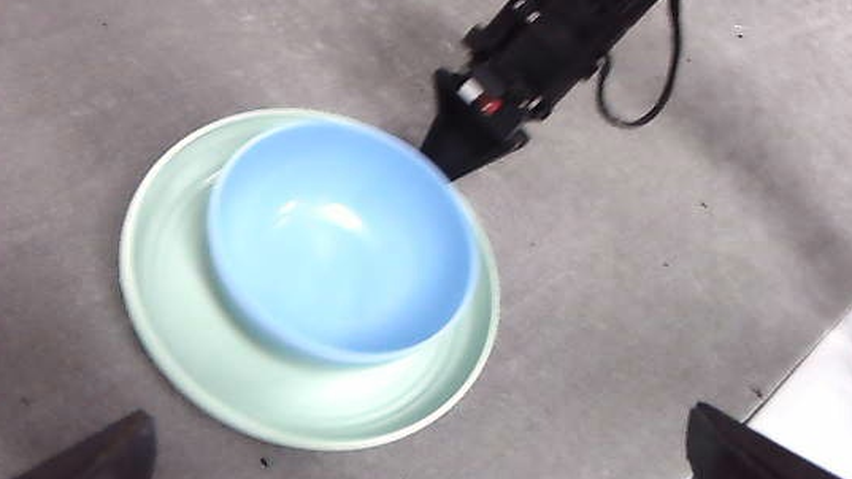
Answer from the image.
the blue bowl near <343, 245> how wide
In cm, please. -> 14.4 centimeters.
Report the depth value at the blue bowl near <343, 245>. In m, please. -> 0.428 meters.
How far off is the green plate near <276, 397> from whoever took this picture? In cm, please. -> 37.1 centimeters.
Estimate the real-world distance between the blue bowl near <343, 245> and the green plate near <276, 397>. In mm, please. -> 101 millimeters.
